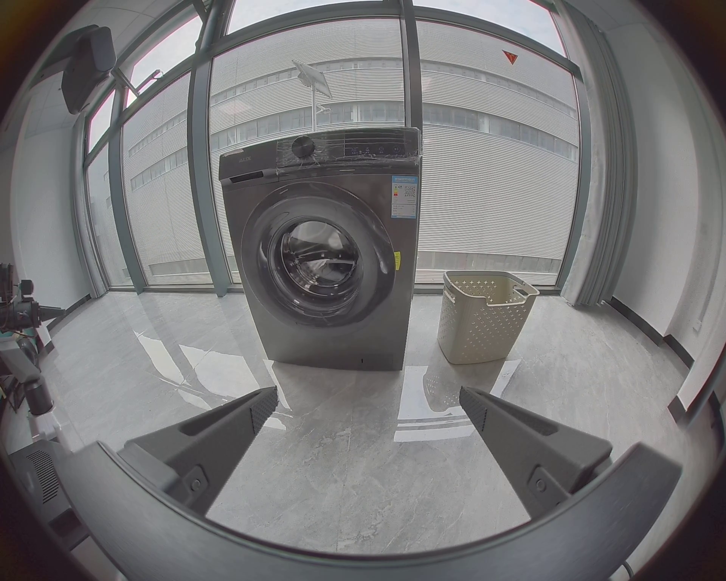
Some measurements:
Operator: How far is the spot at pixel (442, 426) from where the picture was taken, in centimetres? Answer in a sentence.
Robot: Seen from the camera, the spot at pixel (442, 426) lies at a depth of 54.4 cm.
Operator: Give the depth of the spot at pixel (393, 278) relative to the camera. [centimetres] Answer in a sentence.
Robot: The spot at pixel (393, 278) has a depth from the camera of 57.7 cm.
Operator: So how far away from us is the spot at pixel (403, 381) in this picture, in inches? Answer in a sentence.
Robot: The spot at pixel (403, 381) lies at roughly 28.7 in from the camera.
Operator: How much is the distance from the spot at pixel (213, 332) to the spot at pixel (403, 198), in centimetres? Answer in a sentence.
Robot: The distance from the spot at pixel (213, 332) to the spot at pixel (403, 198) is 123.0 cm.
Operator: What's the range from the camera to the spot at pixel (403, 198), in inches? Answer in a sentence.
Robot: The estimated depth of the spot at pixel (403, 198) from the camera is 18.7 in.
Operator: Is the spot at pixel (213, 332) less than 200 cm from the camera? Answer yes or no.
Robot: Yes.
